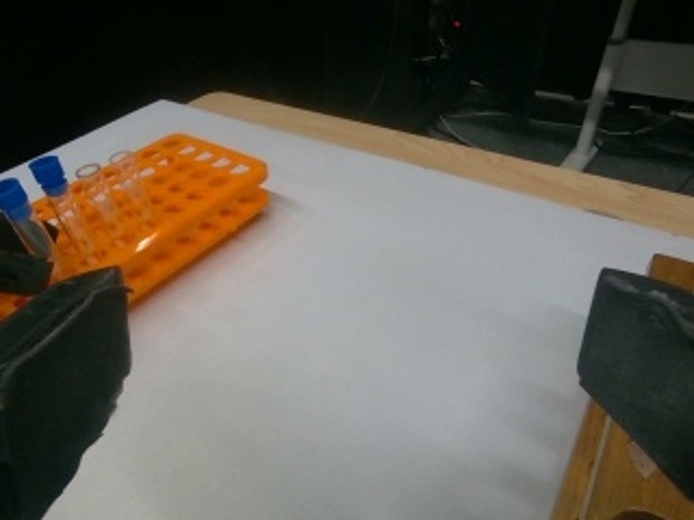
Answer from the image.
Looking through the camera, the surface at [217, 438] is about 24.6 centimetres away.
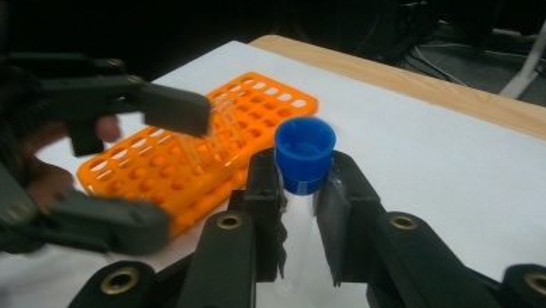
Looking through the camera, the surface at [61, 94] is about 14.9 centimetres away.
